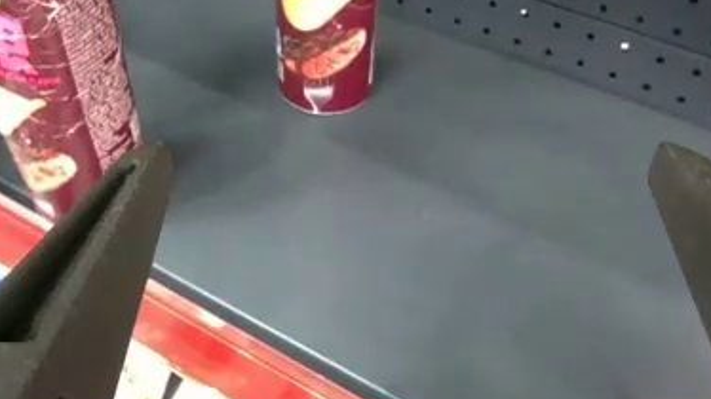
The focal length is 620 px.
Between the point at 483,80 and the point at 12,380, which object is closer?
the point at 12,380

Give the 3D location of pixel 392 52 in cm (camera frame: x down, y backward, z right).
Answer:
(-11.2, -47.5, 2.8)

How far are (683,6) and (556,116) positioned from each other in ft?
0.344

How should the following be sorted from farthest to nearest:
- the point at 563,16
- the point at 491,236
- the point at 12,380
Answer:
1. the point at 563,16
2. the point at 491,236
3. the point at 12,380

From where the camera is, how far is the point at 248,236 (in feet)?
1.147

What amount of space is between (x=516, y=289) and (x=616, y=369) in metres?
0.062

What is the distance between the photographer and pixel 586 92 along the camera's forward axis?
1.515ft

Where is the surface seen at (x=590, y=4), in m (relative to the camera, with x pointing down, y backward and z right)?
(-0.135, -0.427, 0.162)

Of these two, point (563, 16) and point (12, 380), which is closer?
point (12, 380)

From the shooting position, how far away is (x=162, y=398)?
700mm

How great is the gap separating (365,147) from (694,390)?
225 mm

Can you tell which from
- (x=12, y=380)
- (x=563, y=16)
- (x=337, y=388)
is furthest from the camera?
(x=563, y=16)

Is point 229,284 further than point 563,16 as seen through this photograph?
No

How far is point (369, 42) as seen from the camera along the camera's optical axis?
1.298ft

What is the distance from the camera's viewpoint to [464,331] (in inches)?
12.56

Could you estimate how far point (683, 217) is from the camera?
11.2 centimetres

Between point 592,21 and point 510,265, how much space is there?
0.199 meters

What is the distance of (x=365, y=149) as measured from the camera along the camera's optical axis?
1.320ft

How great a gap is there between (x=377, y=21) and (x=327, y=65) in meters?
0.131

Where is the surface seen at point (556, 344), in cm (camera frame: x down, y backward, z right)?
(7.3, -31.7, 10.1)

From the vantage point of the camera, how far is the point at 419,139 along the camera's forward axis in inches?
16.20

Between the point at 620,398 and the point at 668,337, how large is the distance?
0.049m

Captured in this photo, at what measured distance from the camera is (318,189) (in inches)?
14.84
